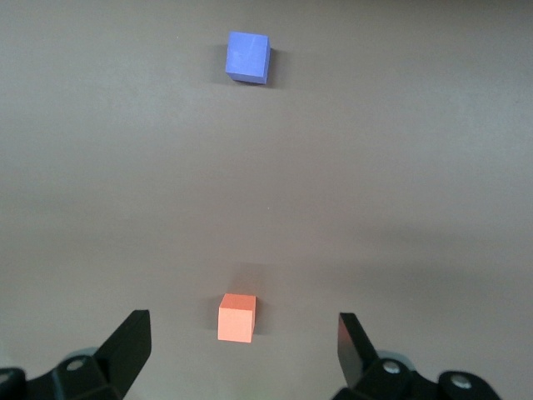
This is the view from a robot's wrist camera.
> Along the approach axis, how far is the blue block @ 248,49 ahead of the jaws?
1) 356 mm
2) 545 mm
1) 356 mm
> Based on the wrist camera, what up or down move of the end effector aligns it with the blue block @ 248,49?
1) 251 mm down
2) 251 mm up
2) 251 mm up
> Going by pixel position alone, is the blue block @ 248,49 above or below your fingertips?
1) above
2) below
1) above
